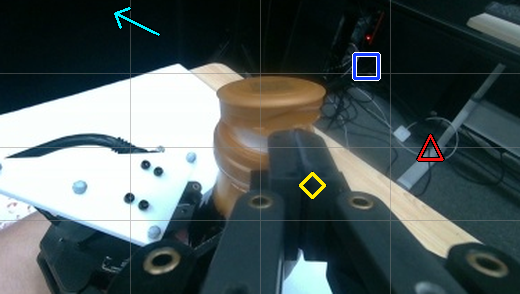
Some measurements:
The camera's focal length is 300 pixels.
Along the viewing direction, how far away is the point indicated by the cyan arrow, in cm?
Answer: Its depth is about 94.6 centimeters.
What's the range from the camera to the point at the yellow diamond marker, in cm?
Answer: 7.6 centimeters or so.
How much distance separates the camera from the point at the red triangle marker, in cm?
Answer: Depth: 159.8 centimeters.
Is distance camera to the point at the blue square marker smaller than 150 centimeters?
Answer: Nope.
